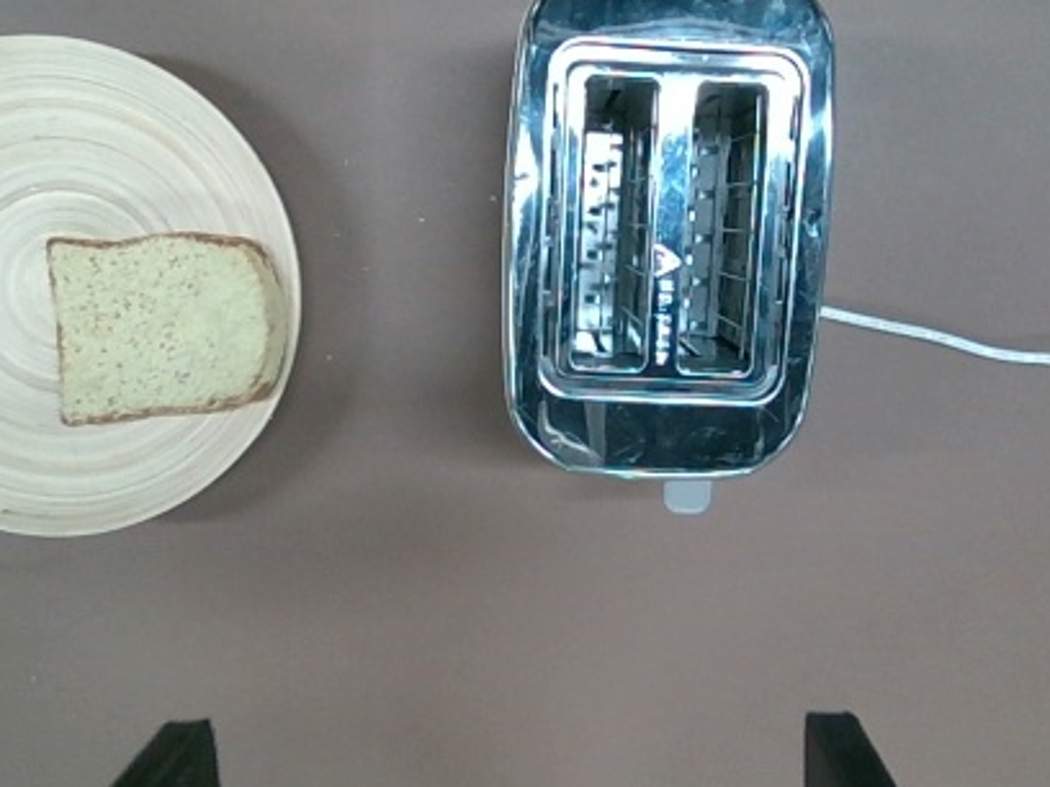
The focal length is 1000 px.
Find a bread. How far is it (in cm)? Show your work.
Pixel: (173, 322)
Opposite edges: (59, 332), (289, 313)
Apparent span = √((289 − 59)² + (332 − 313)²) = 231 px
Actual span ≈ 15.1 cm
Depth = focal length × actual span / apparent span = 1000 × 15.1 / 231 = 65.4 cm
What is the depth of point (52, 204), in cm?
63.1
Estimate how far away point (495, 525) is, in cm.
68.2
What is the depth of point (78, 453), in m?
0.64
